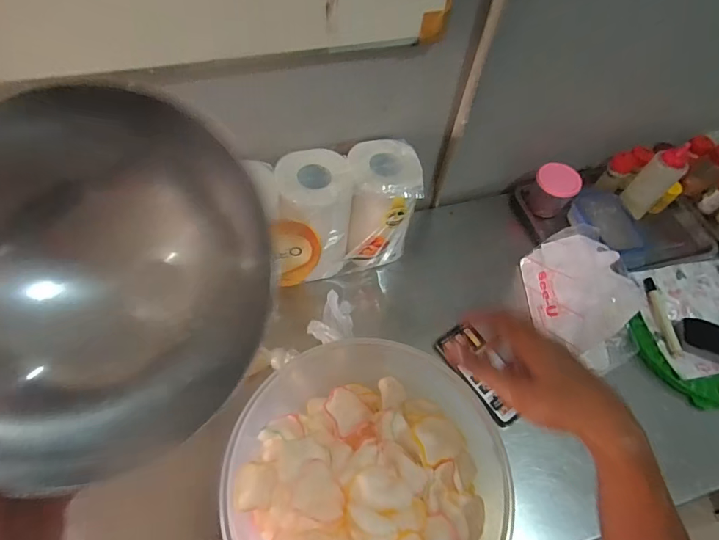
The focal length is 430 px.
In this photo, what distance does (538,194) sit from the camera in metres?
0.836

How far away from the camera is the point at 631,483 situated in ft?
1.050

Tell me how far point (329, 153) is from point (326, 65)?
0.121m

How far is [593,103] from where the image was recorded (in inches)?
33.17

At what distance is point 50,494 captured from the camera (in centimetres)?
29.8

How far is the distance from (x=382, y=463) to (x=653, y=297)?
0.608m

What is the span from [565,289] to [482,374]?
36.1 cm

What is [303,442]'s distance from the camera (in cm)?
41.6

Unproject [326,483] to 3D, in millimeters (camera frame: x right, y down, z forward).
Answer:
(-32, 200, 401)

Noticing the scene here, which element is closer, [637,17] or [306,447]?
[306,447]

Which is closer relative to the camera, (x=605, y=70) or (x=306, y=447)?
(x=306, y=447)

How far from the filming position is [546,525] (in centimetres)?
60.0

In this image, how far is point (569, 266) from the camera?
66.8 centimetres

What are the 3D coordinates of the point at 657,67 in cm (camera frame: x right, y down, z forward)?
(53.4, -36.3, 77.4)

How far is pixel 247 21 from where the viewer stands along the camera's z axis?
534 mm

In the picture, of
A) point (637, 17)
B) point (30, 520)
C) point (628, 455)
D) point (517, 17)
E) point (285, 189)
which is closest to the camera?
point (30, 520)

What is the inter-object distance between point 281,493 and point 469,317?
1.753ft

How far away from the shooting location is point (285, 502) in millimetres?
389

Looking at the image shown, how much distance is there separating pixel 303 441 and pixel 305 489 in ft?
0.139

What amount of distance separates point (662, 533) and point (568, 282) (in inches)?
15.81

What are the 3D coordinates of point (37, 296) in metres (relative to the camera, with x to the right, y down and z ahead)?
(-0.245, 0.020, 0.323)

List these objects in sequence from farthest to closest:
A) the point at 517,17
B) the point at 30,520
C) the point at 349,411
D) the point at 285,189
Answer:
the point at 517,17 → the point at 285,189 → the point at 349,411 → the point at 30,520

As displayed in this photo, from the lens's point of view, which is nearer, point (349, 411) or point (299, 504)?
point (299, 504)
